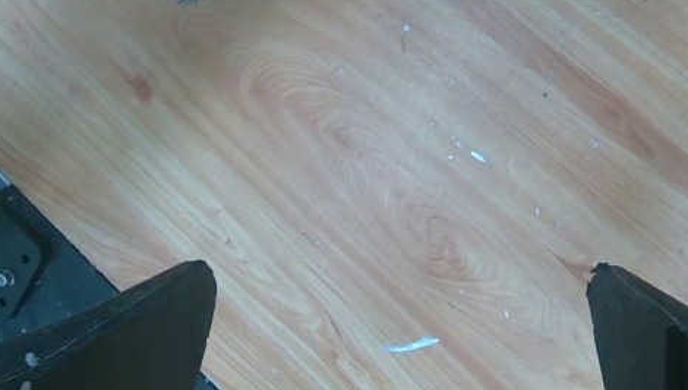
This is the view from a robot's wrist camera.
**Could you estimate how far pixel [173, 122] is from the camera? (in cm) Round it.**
37 centimeters

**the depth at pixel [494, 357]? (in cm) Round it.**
31 centimeters

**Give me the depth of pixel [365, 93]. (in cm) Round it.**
32 centimeters

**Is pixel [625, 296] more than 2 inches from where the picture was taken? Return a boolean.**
true

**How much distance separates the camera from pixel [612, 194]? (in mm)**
273 millimeters

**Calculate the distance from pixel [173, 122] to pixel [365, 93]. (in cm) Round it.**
12 centimeters

